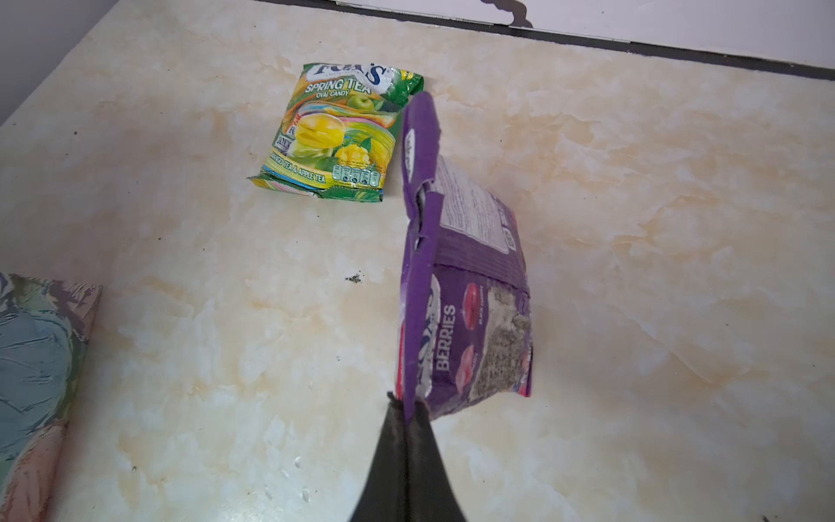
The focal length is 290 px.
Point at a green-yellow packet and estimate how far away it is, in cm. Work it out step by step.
Position in the image: (337, 133)
Edge pixels: (313, 194), (360, 64)
Size in pixels = √((360 − 313)² + (194 − 64)²) = 138 px
True size ≈ 12.4 cm
Distance = focal length × true size / size in pixels = 290 × 12.4 / 138 = 26.1 cm
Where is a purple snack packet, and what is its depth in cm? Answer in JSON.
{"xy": [465, 357], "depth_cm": 11.1}
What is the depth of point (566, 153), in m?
0.26
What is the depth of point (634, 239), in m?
0.23
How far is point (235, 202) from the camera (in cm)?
28.9
